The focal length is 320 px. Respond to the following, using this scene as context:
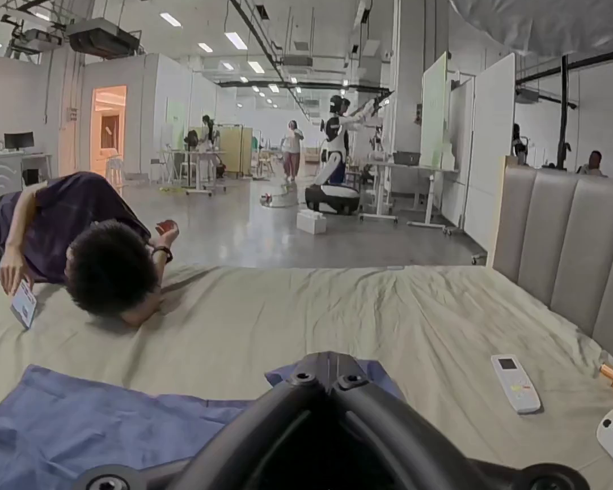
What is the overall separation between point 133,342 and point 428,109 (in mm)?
4353

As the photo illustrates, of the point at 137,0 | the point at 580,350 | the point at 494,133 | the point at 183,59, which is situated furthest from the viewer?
the point at 183,59

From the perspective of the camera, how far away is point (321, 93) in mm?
6638

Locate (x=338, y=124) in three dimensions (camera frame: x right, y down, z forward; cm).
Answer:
(39.1, -151.8, 386.5)

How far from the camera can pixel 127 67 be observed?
581.8cm

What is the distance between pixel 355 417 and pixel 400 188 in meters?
5.427

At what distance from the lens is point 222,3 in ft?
17.963

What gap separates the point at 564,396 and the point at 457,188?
346.3cm

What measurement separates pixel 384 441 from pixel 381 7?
7470 millimetres

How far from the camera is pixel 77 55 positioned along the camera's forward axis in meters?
5.382

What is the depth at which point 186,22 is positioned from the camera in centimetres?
597.2

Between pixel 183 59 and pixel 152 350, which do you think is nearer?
pixel 152 350

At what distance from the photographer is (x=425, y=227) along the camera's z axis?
12.071ft

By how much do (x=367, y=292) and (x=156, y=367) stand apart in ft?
1.737

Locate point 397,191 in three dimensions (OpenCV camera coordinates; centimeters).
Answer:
(153.9, -90.3, 523.1)

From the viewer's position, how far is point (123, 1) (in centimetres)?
479.9

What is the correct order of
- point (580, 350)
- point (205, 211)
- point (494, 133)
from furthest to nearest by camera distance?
point (205, 211)
point (494, 133)
point (580, 350)

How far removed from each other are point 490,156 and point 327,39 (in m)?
5.893

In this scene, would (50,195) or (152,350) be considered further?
(50,195)

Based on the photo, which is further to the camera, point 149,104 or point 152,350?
point 149,104

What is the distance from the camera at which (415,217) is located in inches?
162.45

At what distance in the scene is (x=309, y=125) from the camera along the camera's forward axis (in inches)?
261.90

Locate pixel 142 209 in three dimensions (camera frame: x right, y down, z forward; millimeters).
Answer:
(-2409, -483, 4316)
